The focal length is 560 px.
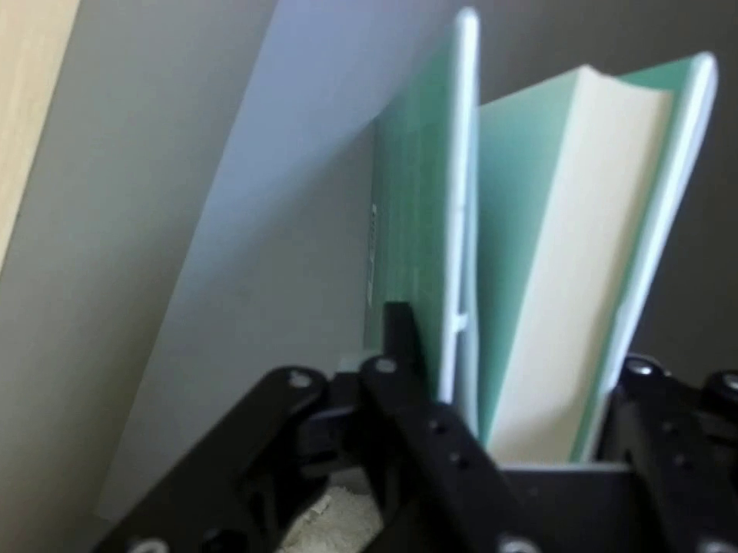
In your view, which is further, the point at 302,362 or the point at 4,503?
the point at 302,362

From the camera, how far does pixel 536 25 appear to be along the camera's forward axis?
32.3 centimetres

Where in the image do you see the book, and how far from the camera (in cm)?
(563,254), 11.5 cm

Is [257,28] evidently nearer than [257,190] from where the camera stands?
Yes

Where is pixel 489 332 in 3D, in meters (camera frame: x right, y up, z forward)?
(0.028, -0.013, 0.132)

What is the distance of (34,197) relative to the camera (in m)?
0.170

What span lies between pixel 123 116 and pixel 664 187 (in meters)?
0.177

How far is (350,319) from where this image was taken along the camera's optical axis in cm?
35.7

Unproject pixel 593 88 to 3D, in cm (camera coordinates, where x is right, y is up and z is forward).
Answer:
(4.3, 3.6, 10.7)

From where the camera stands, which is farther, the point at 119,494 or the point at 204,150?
the point at 119,494

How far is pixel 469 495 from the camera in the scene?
0.078 meters

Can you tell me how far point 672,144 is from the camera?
0.105 metres

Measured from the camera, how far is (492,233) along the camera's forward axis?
5.37 inches

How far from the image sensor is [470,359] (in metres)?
0.126

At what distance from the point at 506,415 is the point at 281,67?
0.266 m

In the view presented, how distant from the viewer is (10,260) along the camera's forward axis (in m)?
0.171

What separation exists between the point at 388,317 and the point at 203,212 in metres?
0.225

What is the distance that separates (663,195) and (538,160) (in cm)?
2.5
